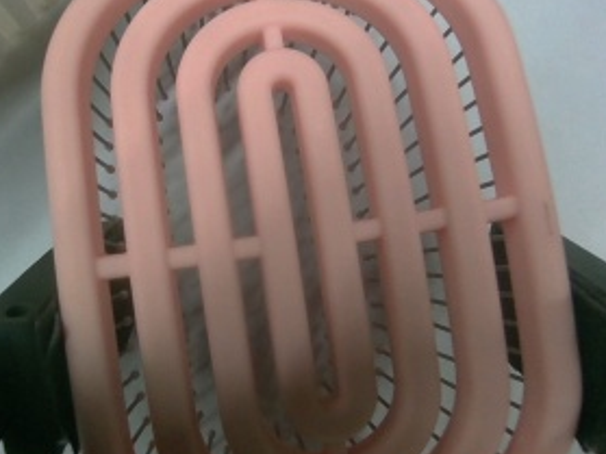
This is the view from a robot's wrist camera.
pixel [329, 246] distance from lens (cm): 6.7
depth reading for pixel [240, 435] (cm): 6.5
pixel [541, 66] camera range (cm): 12.3
pixel [548, 146] camera range (cm): 12.2
pixel [83, 3] camera depth (cm): 6.7
pixel [329, 246] / pixel [137, 235] distance (cm): 2.6
pixel [161, 257] → pixel [548, 146] length (cm): 10.2
